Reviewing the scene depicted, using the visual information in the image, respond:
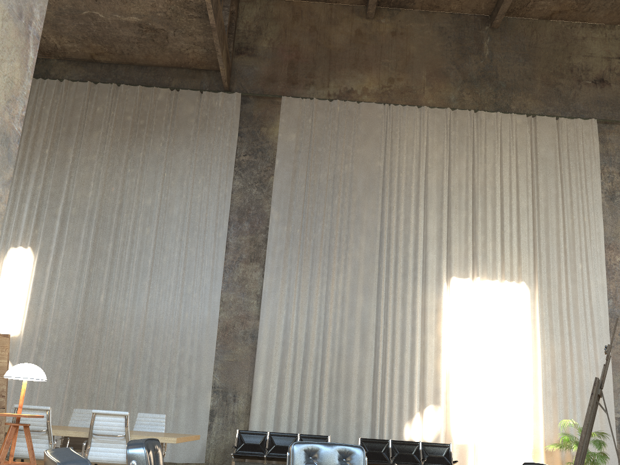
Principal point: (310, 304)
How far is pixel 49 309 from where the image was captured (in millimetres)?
11597

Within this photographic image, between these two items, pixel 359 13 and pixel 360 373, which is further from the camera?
pixel 359 13

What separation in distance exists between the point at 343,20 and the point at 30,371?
13.0 meters

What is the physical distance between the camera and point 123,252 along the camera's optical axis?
11.9 meters

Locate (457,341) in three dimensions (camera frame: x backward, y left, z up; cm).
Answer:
(-1165, -323, -80)

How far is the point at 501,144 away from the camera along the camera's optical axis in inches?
500

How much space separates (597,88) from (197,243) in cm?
1063

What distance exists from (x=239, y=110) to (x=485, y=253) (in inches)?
263

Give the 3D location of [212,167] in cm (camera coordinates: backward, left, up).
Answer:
(-1241, 228, 320)

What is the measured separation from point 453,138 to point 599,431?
734 centimetres

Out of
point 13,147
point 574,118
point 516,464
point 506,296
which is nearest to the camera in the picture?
point 13,147

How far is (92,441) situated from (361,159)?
8.91m

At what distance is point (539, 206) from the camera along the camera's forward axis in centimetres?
1237

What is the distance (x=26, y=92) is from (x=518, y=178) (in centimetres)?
1113

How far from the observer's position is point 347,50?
13.3 meters

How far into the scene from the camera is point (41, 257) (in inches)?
463

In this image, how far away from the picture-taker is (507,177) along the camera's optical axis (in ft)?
41.1

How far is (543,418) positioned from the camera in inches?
442

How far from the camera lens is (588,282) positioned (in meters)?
12.0

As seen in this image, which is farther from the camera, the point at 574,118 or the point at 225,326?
the point at 574,118

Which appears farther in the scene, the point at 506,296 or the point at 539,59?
the point at 539,59

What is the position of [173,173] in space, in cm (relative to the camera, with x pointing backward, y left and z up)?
(-1232, 316, 303)

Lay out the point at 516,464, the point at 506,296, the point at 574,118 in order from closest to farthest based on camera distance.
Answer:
the point at 516,464
the point at 506,296
the point at 574,118
